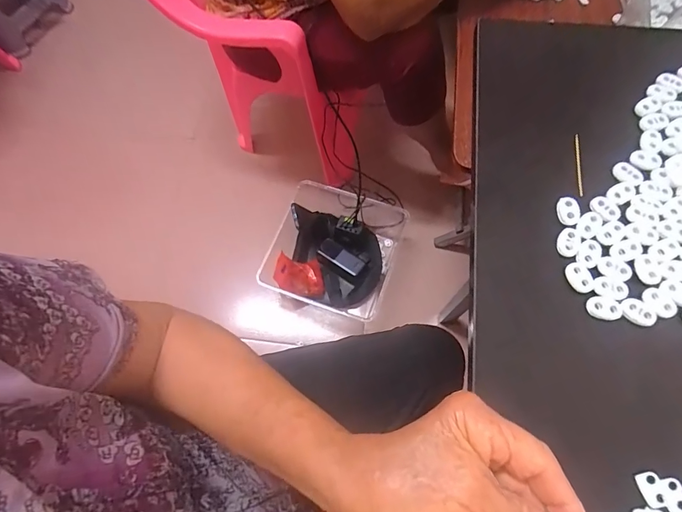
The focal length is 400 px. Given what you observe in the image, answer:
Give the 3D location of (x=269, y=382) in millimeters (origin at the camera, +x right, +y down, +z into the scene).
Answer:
(-48, 86, 272)

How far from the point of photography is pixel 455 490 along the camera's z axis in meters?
0.18

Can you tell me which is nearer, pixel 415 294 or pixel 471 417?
pixel 471 417

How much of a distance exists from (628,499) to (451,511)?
140 millimetres

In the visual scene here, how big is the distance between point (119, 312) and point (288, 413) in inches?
5.30

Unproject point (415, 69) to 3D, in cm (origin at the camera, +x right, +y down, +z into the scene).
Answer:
(14.1, -35.4, 76.0)

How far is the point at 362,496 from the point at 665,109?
38.1cm

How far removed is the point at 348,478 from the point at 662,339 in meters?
0.23

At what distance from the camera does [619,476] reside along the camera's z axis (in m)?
0.25

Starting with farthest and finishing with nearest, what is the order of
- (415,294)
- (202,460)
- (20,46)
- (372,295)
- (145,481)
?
1. (20,46)
2. (415,294)
3. (372,295)
4. (202,460)
5. (145,481)

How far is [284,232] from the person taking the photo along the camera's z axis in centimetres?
103.1

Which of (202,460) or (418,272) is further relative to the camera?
(418,272)

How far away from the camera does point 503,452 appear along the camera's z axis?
0.646ft

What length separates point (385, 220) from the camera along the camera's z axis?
112.8 cm

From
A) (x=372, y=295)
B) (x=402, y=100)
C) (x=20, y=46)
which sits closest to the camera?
(x=402, y=100)

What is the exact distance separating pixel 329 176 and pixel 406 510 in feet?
3.57

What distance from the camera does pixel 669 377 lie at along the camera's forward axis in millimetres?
267

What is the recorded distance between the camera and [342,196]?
3.585 ft

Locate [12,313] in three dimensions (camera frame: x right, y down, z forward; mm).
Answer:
(-167, 29, 204)

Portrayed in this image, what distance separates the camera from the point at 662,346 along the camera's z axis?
272 millimetres

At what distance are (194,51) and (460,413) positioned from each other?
1014 millimetres

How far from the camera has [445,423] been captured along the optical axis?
0.20 metres

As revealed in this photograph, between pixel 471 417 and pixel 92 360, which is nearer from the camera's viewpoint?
pixel 471 417
